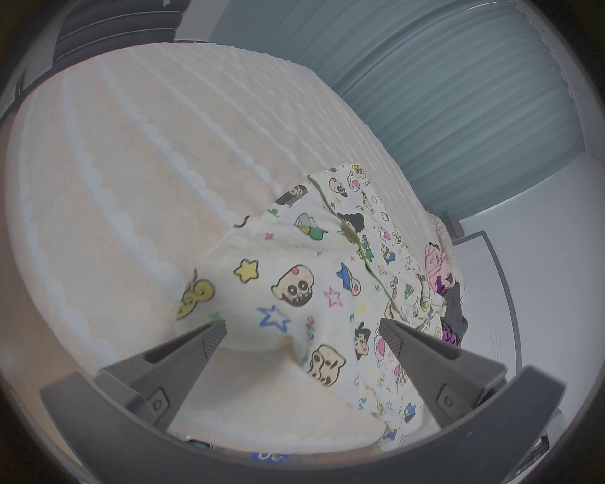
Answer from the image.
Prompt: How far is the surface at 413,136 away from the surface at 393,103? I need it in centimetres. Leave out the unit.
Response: 32.5

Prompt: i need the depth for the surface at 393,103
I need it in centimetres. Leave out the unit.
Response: 94.2

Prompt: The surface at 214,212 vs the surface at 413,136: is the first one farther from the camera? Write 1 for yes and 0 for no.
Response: 0

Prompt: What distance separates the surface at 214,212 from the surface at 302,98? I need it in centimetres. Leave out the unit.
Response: 49.5

